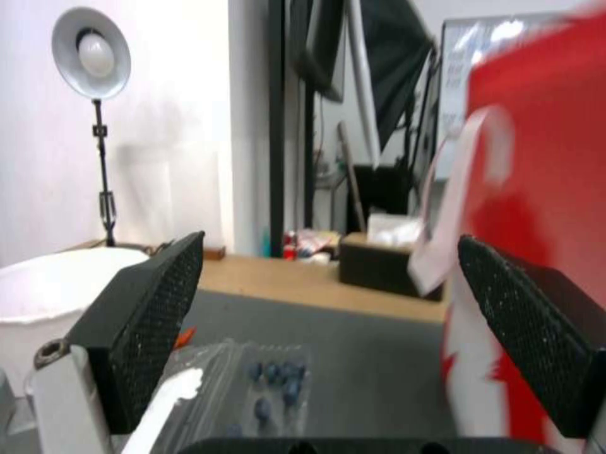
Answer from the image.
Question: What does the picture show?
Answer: A gripper's two dark fingers reach over a dark grey tabletop with a clear plastic bag of small blue items, a white round container and a large red and white object.

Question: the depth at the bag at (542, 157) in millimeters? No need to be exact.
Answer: 172 mm

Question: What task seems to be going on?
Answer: The gripper seems to be handling or approaching items on a table, though the exact task isn't clear.

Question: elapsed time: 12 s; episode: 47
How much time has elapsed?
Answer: 12 seconds

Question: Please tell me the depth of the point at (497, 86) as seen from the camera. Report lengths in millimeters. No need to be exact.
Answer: 205 mm

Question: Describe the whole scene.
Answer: A gripper with dark textured fingers is open above a dark grey surface on a wooden table. A clear bag with small dark blue items lies in front, with a white round container on the left and a blurry red and white object with a pale loop on the right. Behind them are a round lamp on a stand, assorted items along the table's edge, and white walls.

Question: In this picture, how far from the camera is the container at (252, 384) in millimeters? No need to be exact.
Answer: 412 mm

